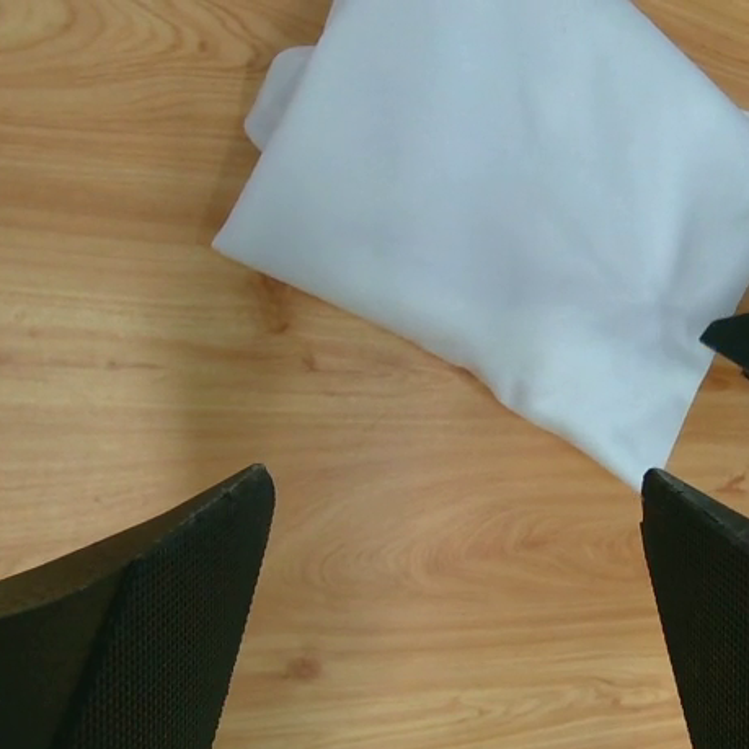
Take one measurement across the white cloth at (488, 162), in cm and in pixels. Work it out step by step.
Real size ~ 24.4 cm
Edge pixels: (290, 50), (737, 304)
Apparent size = sqrt((737 - 290)**2 + (304 - 50)**2) = 514 px
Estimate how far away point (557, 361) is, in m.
0.292
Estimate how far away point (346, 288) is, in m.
0.254
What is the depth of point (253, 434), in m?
0.270
